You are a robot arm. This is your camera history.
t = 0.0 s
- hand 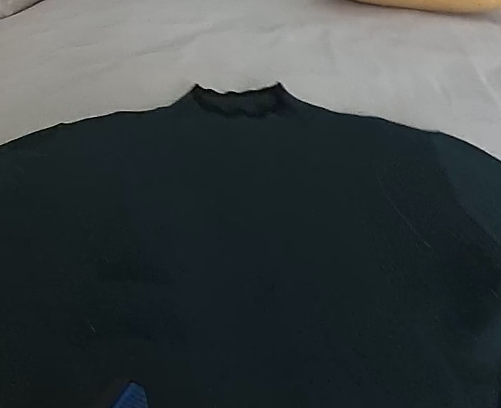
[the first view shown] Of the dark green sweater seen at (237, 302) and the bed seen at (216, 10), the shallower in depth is the dark green sweater.
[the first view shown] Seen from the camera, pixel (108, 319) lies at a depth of 0.270 m.
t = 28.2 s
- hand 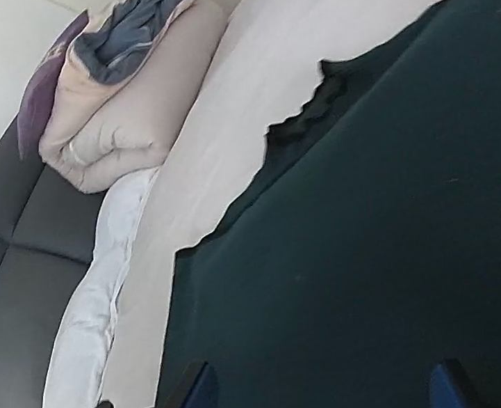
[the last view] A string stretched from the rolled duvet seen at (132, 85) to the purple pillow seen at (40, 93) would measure 0.317 m.
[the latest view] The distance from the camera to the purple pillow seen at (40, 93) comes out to 1.205 m.
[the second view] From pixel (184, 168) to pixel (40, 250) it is 0.913 m.
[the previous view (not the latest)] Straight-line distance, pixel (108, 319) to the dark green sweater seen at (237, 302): 0.090 m.
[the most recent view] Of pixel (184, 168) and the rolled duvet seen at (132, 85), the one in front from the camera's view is pixel (184, 168).
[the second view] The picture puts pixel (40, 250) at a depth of 1.458 m.
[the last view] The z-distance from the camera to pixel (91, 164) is 1.419 m.
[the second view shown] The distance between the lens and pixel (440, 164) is 0.167 m.
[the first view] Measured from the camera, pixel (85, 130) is 0.438 m away.
